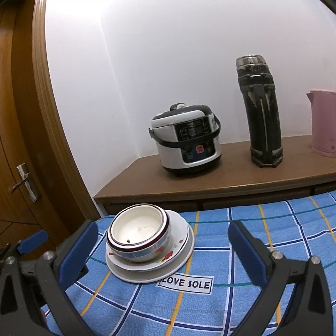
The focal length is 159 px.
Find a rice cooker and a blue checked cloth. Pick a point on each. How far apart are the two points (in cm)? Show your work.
Rice cooker: at (186, 139), depth: about 42.9 cm
Blue checked cloth: at (280, 239), depth: about 23.9 cm
Difference across the image: about 29.2 cm
Depth difference = 42.9 - 23.9 = 19.0 cm
Total distance = sqrt(difference across the image^2 + depth difference^2) = sqrt(29.2^2 + 19.0^2) = 34.8 cm
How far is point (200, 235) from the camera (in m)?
0.33
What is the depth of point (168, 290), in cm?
23.4
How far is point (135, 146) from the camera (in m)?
0.85
